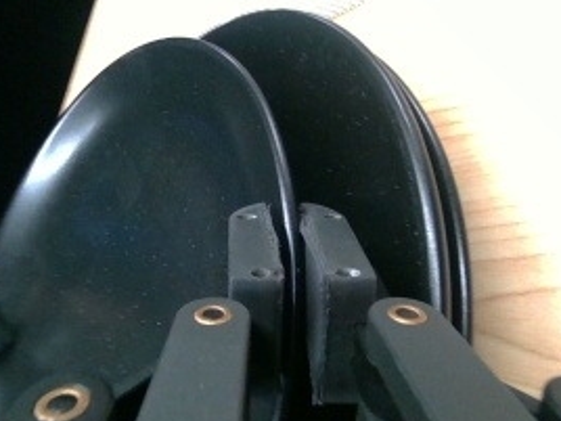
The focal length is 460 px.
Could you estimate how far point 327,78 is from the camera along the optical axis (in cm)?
12.2

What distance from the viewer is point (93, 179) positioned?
0.710ft

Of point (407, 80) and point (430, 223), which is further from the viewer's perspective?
point (407, 80)

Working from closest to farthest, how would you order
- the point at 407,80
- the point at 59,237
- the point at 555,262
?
the point at 555,262 → the point at 407,80 → the point at 59,237

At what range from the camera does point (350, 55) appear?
0.373 ft

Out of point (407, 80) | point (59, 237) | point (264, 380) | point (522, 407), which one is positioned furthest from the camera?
point (59, 237)

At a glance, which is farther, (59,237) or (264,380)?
(59,237)

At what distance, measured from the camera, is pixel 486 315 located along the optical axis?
0.377 feet

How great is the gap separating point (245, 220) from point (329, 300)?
0.096 feet

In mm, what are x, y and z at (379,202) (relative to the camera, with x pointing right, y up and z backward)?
(21, 2, -98)

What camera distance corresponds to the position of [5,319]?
0.713ft

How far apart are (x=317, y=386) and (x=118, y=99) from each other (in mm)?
171

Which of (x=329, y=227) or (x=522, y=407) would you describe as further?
(x=329, y=227)

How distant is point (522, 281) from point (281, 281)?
6.7 cm

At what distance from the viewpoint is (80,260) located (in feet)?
0.70

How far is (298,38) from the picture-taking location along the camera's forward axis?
140mm

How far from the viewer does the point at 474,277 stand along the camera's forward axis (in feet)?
0.39

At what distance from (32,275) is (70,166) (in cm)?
6.0

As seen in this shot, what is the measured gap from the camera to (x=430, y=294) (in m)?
0.09

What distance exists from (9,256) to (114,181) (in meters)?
0.08

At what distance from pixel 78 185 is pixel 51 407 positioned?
186 mm

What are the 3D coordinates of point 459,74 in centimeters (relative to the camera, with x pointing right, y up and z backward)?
(5.3, 4.0, -13.9)

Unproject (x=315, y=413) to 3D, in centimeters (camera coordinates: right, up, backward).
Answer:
(0.7, -3.9, -8.8)
